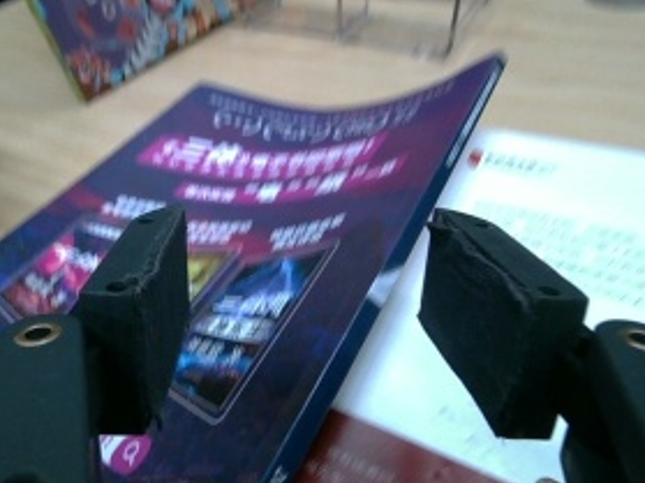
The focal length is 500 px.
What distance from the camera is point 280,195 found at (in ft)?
0.725

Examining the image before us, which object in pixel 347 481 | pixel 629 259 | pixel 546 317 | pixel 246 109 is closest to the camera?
pixel 546 317

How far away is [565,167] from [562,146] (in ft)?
0.044

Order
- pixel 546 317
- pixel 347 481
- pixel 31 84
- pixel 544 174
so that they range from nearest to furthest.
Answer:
pixel 546 317 < pixel 347 481 < pixel 544 174 < pixel 31 84

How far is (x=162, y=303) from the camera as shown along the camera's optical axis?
0.083m

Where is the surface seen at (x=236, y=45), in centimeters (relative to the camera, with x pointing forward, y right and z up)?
(37.5, -6.6, 15.0)

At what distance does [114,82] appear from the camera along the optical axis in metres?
0.332

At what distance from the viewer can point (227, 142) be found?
269mm

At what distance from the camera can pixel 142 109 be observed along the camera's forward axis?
313 mm

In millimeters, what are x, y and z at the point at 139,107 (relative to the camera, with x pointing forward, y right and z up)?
(314, -119, 88)

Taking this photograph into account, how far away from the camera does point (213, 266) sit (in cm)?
19.3

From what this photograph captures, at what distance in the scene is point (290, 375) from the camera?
12.7cm

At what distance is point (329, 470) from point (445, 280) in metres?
0.055

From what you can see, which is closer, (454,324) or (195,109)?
(454,324)

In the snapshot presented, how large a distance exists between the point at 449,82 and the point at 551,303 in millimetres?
179

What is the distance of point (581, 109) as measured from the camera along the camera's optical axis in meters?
0.291

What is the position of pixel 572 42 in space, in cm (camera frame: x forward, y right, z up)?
(34.9, 16.4, 13.2)

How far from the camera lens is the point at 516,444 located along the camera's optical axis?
4.79 inches

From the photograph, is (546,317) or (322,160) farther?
(322,160)

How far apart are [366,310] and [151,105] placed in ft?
0.806

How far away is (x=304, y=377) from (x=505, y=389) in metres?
0.055

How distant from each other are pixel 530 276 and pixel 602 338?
0.012 meters

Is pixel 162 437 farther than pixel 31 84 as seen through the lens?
No
